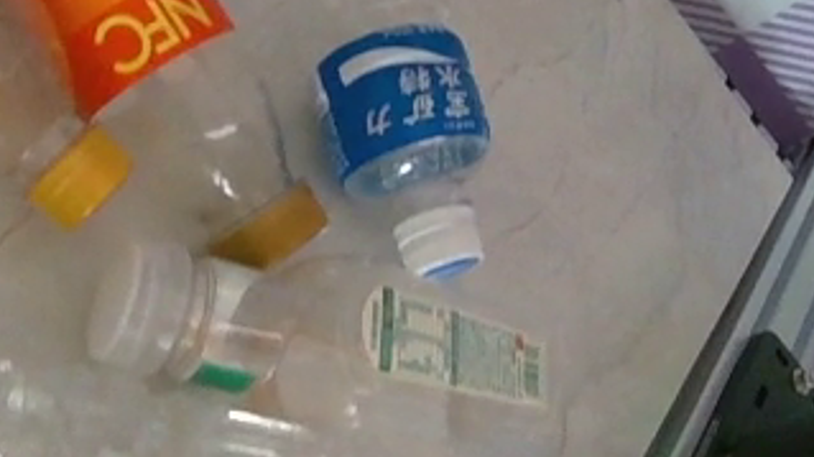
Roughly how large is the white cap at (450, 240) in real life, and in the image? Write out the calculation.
True size ≈ 2.9 cm
Edge pixels: (402, 252), (479, 233)
Size in the image = √((479 − 402)² + (252 − 233)²) = 79 px
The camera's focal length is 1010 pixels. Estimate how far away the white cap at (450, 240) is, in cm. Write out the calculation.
Depth = focal length × true size / size in the image = 1010 × 2.9 / 79 = 37.1 cm
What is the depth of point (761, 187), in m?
0.612
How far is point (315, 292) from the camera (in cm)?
32.6
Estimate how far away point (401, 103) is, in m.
0.365
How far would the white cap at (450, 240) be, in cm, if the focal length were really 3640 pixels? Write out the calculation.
Depth = focal length × true size / size in the image = 3640 × 2.9 / 79 = 133.6 cm
